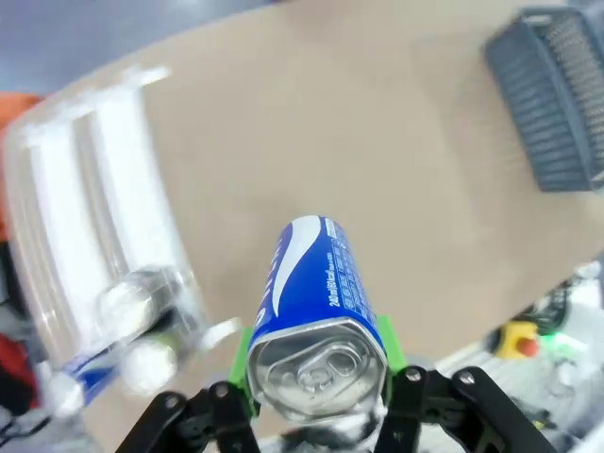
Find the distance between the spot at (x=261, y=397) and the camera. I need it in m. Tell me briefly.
Roughly 0.117 meters.
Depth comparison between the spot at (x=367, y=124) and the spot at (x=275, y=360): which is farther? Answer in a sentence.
The spot at (x=367, y=124) is deeper.
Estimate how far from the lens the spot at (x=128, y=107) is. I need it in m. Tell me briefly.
0.403 meters.
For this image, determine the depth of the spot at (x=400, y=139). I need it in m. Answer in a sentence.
The spot at (x=400, y=139) sits about 0.452 meters away.
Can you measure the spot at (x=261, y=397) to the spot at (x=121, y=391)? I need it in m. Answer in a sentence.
I get 0.416 meters.
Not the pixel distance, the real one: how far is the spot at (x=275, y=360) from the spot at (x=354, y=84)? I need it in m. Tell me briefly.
Close to 0.430 meters.
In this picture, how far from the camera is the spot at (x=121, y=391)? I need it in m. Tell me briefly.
Roughly 0.409 meters.
